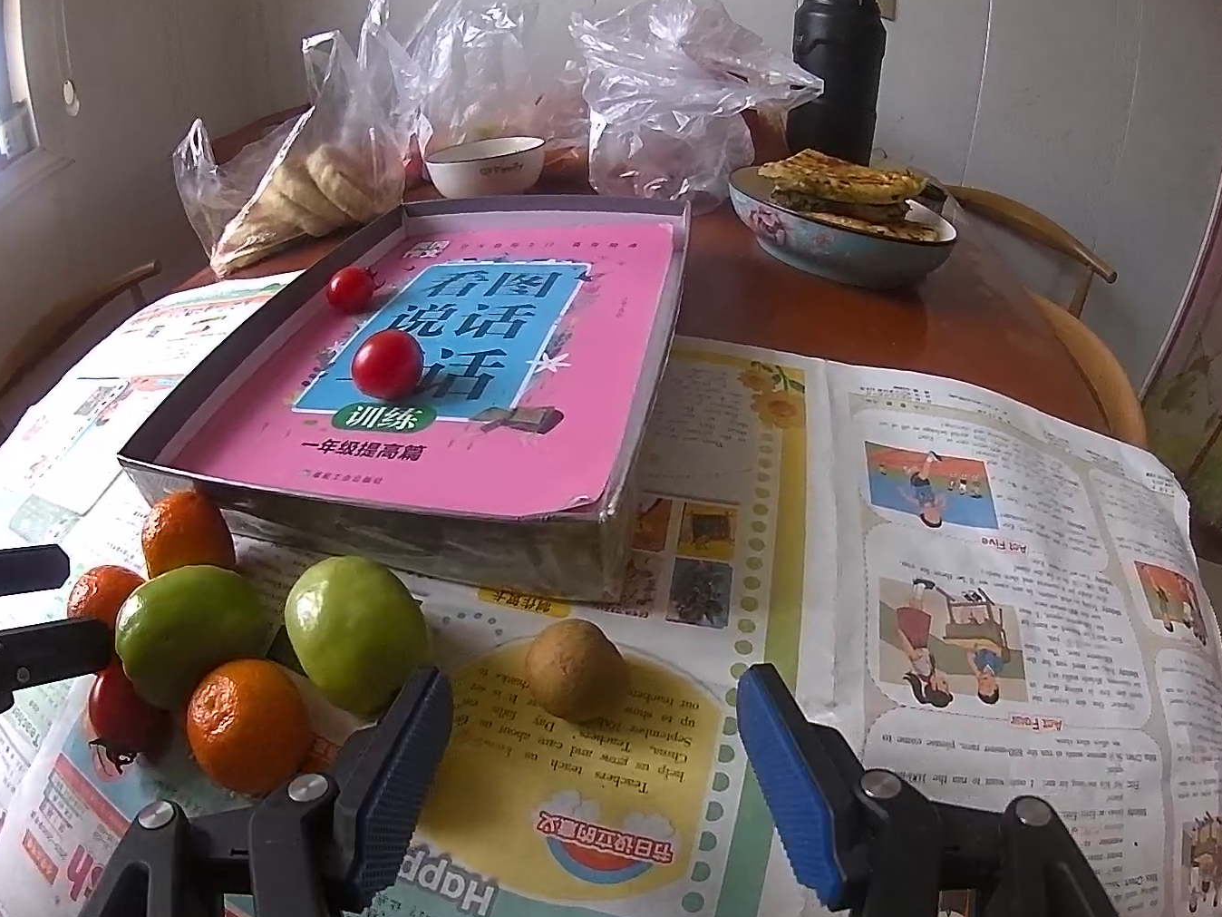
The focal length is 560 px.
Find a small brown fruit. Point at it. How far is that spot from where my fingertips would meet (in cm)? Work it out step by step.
Where the fingertips would meet: at (603, 683), depth ≈ 12.9 cm
Small brown fruit: at (576, 668), depth ≈ 13.6 cm
Forward = object depth − fingertip depth = 13.6 − 12.9 = 0.7 cm
Right of the fingertips ≈ -0.7 cm
Down from the fingertips ≈ -0.2 cm
Total distance = √(forward² + right² + down²) = √(0.7² + (-0.7)² + (-0.2)²) = 1.0 cm
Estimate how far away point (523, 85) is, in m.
0.416
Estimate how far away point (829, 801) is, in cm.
7.1
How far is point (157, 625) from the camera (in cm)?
12.1
